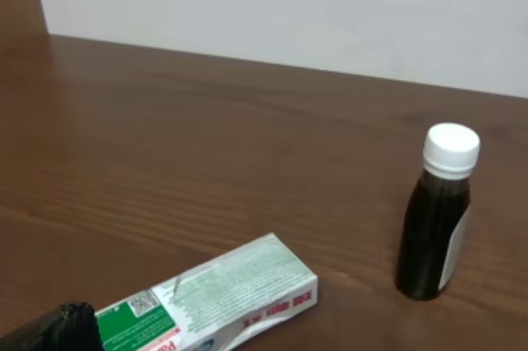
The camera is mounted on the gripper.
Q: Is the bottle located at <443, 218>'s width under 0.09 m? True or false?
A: True.
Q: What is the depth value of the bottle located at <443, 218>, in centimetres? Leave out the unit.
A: 28.6
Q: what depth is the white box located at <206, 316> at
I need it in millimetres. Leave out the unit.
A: 262
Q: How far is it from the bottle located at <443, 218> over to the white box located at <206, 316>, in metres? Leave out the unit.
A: 0.143
